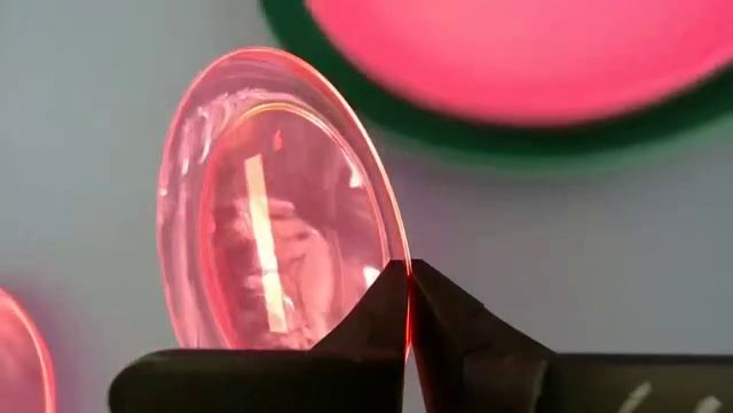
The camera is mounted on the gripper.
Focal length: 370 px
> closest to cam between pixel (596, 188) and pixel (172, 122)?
pixel (596, 188)
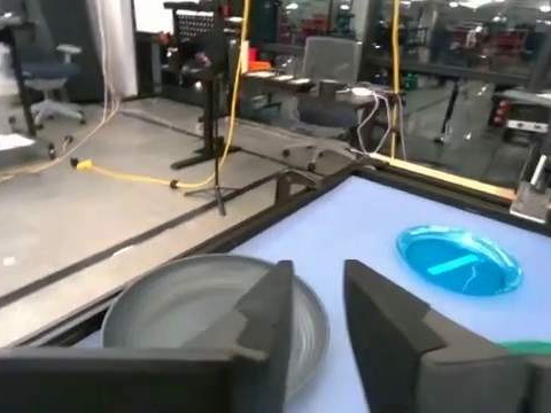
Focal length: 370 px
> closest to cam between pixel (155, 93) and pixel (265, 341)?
pixel (265, 341)
